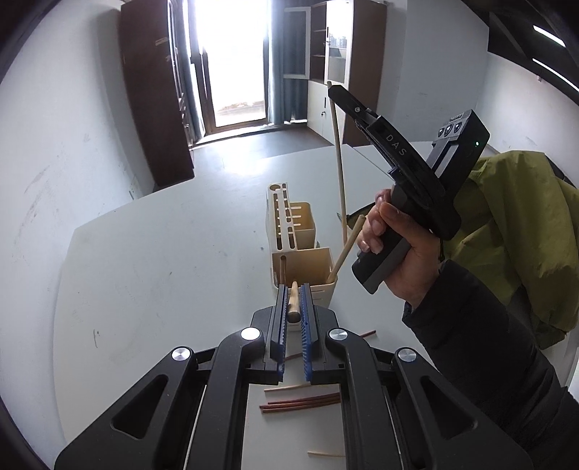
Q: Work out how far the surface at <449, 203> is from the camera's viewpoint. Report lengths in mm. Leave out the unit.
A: 126
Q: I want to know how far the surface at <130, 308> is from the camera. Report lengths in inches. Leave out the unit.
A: 14.7
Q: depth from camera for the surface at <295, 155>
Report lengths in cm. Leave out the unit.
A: 77.6
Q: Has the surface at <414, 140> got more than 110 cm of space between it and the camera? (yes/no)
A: yes
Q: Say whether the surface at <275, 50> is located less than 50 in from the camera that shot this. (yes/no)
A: no
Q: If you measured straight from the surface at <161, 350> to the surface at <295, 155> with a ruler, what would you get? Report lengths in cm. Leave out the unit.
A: 73.1
